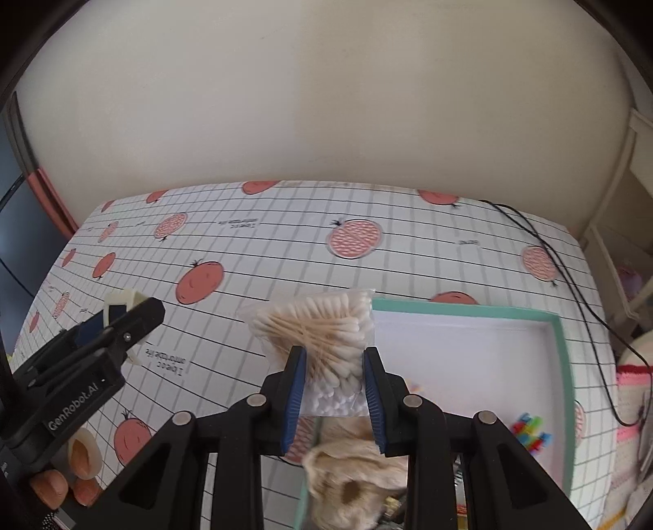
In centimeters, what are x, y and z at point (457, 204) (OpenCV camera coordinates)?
(18.4, -12.2, 32.0)

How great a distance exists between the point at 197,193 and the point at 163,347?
31.7cm

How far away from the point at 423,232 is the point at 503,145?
0.732ft

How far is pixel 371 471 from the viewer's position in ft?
0.392

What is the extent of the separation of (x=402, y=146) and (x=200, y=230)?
0.344 m

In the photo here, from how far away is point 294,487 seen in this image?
5.92 inches

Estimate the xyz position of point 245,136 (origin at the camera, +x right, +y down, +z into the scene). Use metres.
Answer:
(-0.159, -0.281, 0.384)

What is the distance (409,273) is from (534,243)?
0.212 metres

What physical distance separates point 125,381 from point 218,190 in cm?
35.1

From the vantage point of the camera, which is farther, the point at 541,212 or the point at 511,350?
the point at 541,212

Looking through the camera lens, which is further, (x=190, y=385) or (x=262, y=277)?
(x=262, y=277)

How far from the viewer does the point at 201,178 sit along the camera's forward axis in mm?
479

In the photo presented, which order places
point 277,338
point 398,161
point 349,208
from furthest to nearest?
1. point 398,161
2. point 349,208
3. point 277,338

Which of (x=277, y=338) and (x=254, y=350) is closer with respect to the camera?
(x=277, y=338)

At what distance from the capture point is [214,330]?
9.48 inches

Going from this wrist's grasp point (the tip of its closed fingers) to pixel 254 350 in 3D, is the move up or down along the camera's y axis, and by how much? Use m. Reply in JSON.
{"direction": "down", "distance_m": 0.023}

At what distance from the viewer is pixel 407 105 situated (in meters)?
0.287

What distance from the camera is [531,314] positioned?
0.612 ft

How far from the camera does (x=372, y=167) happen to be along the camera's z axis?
39.0cm

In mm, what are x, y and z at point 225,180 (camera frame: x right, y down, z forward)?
(-228, -232, 473)

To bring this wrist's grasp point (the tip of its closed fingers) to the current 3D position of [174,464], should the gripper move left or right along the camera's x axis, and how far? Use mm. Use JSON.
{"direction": "left", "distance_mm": 42}

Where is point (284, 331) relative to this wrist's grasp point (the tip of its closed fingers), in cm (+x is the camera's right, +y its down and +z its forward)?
(-2.6, -1.3, 0.1)

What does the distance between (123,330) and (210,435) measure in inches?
4.14

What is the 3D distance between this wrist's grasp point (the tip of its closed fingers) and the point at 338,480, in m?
0.093

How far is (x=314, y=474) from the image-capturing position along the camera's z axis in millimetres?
133

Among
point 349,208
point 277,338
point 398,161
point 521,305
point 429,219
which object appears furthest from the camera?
point 398,161

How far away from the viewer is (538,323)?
0.190 meters
